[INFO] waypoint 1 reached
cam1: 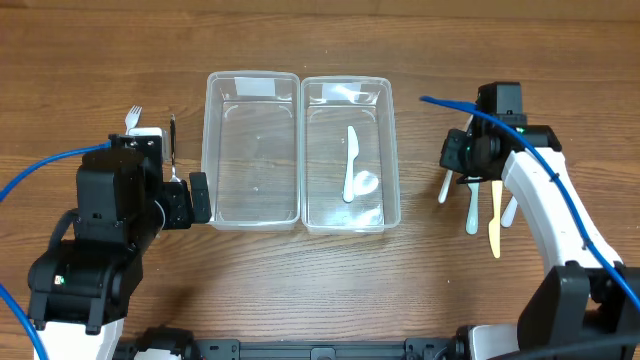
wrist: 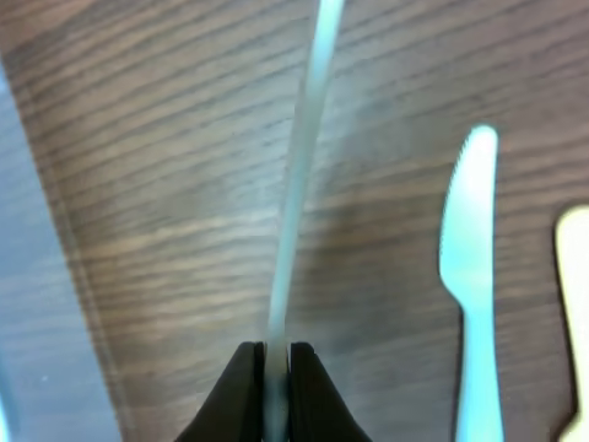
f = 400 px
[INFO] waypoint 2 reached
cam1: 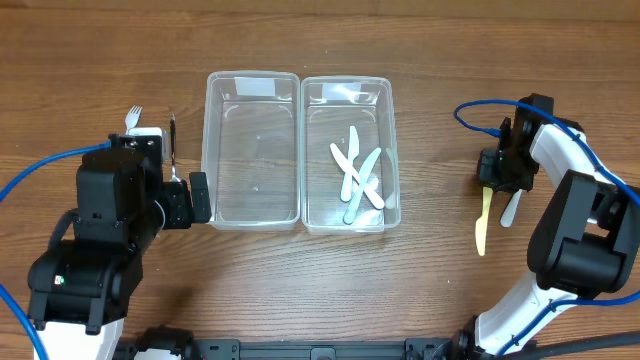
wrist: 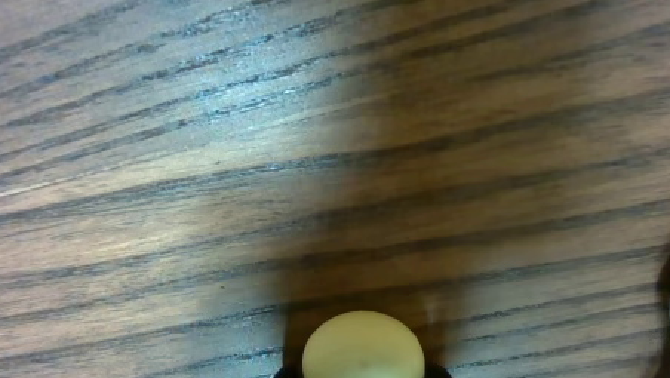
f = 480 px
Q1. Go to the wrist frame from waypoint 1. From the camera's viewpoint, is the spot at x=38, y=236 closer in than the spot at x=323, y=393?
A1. no

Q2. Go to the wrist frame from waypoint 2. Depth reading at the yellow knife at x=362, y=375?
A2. About 0.082m.

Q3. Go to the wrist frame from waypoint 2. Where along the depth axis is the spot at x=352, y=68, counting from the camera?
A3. Depth: 0.073m.

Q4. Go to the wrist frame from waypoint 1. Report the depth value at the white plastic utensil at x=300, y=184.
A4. That's 0.191m.

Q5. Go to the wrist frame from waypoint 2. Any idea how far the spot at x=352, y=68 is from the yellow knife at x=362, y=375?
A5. I'd say 0.051m.

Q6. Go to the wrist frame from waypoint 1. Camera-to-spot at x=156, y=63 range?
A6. 0.189m.

